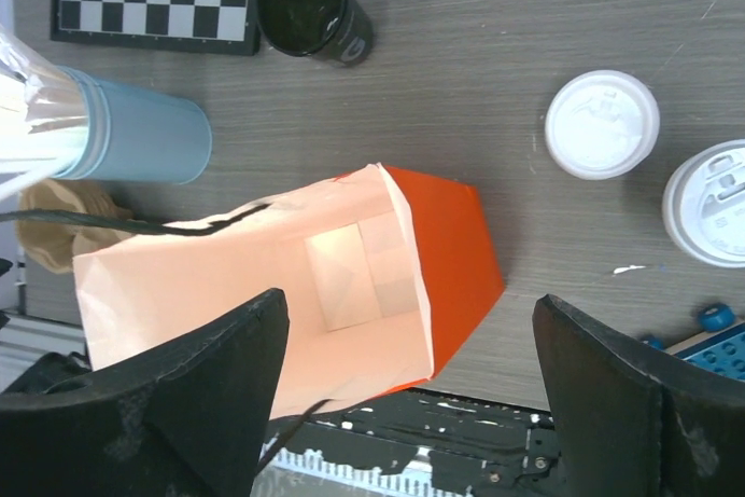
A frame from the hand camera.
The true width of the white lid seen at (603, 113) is 3.6 inches.
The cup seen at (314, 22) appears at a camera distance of 18.1 inches.
